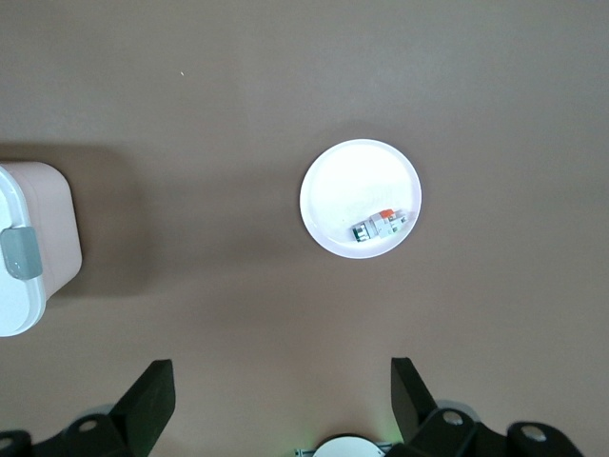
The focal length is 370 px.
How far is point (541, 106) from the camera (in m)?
0.539
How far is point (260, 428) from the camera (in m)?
0.705
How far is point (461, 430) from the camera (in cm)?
9.8
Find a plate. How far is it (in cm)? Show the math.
Position in the image: (363, 178)
Opposite edges: (300, 198), (421, 198)
Span in pixels = 421 - 300 = 121 px
Actual span ≈ 18.7 cm
Distance = focal length · actual span / span in pixels = 370 · 18.7 / 121 = 57.2 cm
